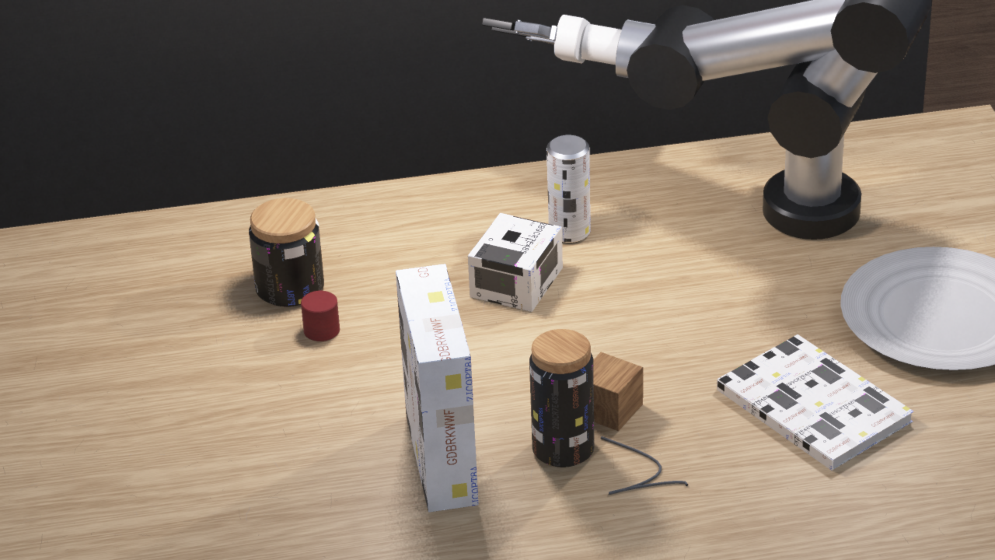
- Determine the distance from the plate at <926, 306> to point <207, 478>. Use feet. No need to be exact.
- about 3 ft
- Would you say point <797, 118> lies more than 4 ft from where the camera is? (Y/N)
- Y
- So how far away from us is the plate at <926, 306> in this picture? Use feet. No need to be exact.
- about 10 ft
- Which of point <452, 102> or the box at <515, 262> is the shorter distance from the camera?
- the box at <515, 262>
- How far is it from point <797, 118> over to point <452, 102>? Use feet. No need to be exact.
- about 2 ft
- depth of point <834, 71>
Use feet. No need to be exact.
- about 10 ft
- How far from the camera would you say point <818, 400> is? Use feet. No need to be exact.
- about 9 ft
